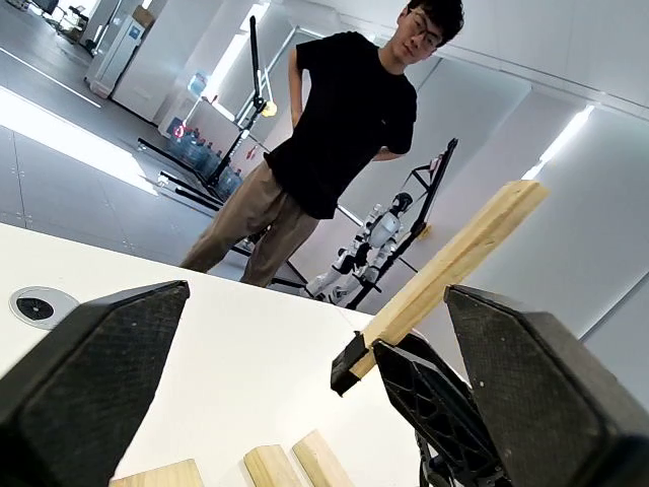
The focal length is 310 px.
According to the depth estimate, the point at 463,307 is 0.088 metres from the camera.
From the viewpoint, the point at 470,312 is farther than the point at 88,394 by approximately 0.027 metres.
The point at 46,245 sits 0.362 metres from the camera.
